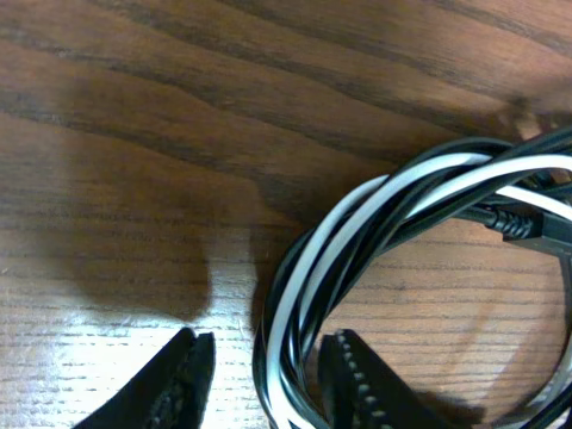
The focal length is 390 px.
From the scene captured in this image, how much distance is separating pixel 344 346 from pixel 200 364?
29mm

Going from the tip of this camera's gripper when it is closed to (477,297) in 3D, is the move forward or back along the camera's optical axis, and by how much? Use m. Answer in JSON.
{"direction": "forward", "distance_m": 0.035}

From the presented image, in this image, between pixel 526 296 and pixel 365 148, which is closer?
pixel 365 148

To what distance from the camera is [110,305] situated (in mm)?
98

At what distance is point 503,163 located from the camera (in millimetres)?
97

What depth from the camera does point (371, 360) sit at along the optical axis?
0.247 ft

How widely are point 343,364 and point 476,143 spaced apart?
6.5cm

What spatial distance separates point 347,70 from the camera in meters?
0.10

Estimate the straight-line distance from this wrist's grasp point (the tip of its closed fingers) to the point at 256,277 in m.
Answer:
0.02

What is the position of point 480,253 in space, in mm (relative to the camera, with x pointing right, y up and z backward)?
(62, -12, -126)

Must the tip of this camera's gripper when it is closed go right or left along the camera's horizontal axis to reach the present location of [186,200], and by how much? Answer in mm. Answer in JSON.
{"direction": "left", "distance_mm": 20}

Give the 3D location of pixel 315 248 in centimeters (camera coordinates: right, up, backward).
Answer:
(0.7, -0.8, -9.2)

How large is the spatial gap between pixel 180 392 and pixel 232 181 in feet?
0.17

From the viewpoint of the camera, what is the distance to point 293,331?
3.64 inches

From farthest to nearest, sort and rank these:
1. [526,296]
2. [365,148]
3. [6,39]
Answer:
[526,296], [365,148], [6,39]

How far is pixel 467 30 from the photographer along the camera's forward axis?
0.343ft

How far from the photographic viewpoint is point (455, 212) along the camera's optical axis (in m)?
0.10

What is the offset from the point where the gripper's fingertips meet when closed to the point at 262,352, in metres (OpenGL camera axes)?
(0.000, -0.001, -0.002)

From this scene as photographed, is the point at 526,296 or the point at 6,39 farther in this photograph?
the point at 526,296

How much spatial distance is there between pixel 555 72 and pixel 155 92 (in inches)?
4.44

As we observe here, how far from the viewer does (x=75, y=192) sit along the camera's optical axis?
0.09 metres

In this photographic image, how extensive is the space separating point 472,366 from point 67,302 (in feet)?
0.43

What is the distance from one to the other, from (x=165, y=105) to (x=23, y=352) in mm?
73

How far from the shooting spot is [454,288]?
12.7 centimetres

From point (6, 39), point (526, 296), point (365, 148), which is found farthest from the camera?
point (526, 296)

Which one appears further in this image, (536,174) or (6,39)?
(536,174)

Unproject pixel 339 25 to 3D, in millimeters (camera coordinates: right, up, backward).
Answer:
(13, 46, -95)
